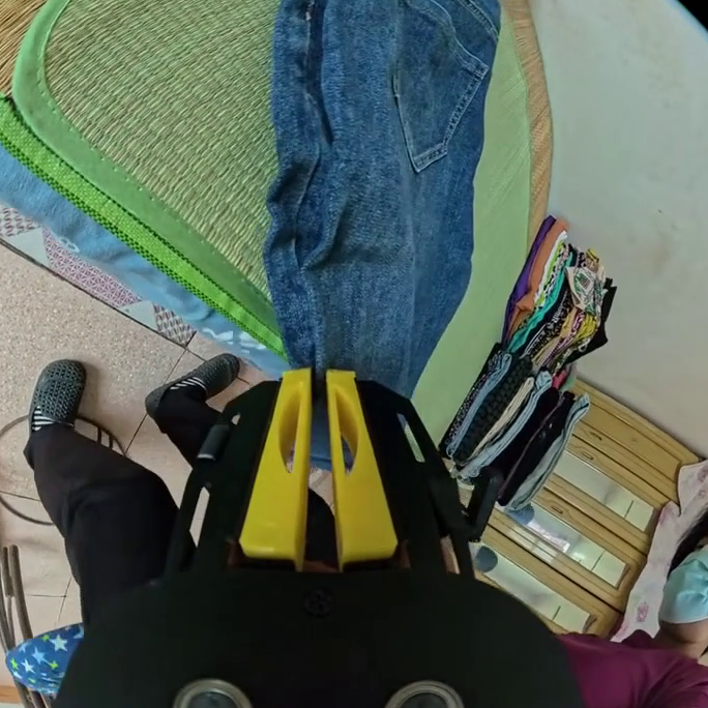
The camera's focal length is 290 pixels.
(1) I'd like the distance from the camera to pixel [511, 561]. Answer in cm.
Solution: approximately 142.1 centimeters
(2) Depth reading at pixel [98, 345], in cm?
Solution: approximately 56.8 centimeters
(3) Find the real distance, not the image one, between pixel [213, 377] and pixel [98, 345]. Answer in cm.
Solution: approximately 33.6 centimeters
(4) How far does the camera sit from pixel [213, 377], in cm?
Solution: approximately 77.3 centimeters
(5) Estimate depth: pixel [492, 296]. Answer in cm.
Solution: approximately 78.0 centimeters
